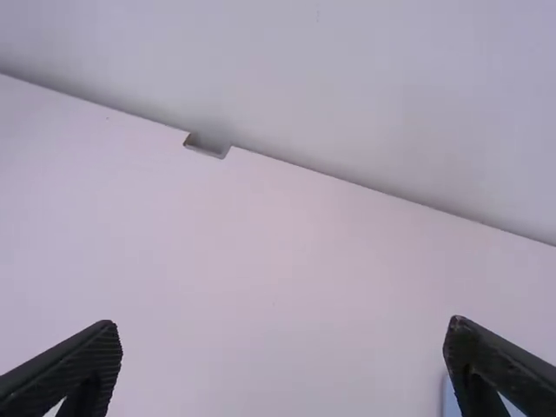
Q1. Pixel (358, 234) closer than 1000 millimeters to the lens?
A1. Yep

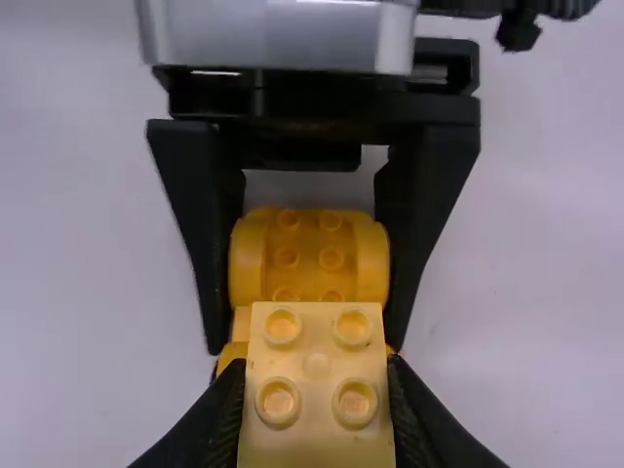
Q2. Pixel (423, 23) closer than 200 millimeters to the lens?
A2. Nope

